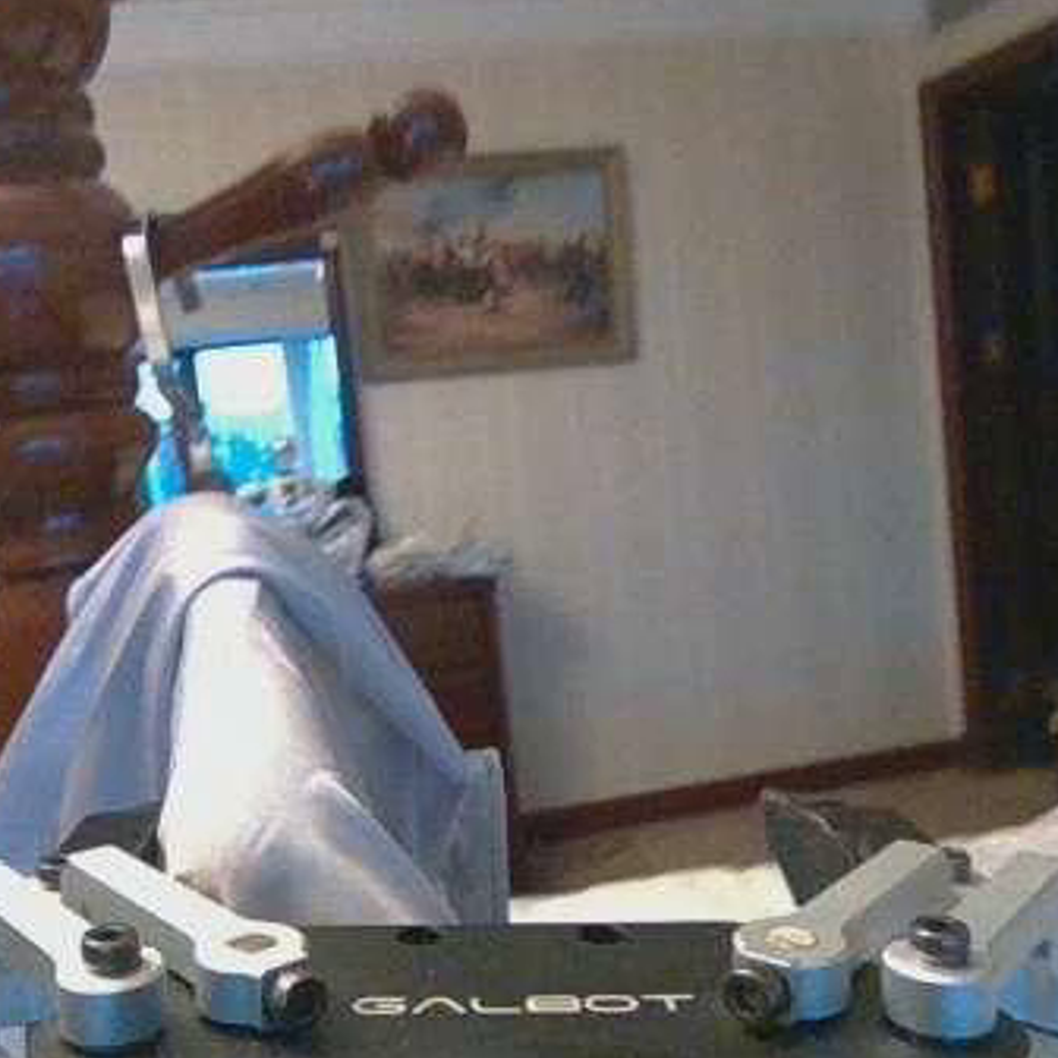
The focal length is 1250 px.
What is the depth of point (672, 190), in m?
3.64
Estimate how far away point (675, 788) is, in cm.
376.1
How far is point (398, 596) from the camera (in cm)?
306.4
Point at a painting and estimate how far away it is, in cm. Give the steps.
Pixel: (492, 262)
Edges: (350, 275), (626, 251)
Size in the image = √((626 - 350)² + (275 - 251)²) = 277 px
Real size ≈ 81.3 cm
Distance from the camera = focal length · real size / size in the image = 1250 · 81.3 / 277 = 366.9 cm
